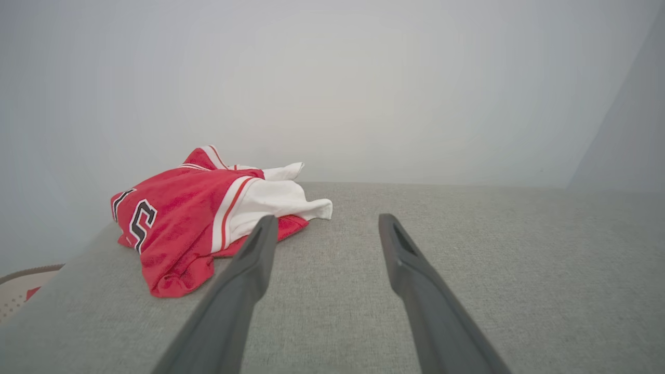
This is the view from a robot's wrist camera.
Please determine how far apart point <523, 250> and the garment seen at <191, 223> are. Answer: 351 mm
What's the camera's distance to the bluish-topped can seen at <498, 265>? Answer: Can't see any bluish-topped can
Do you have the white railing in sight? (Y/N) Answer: N
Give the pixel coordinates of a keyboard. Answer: Keyboard not found
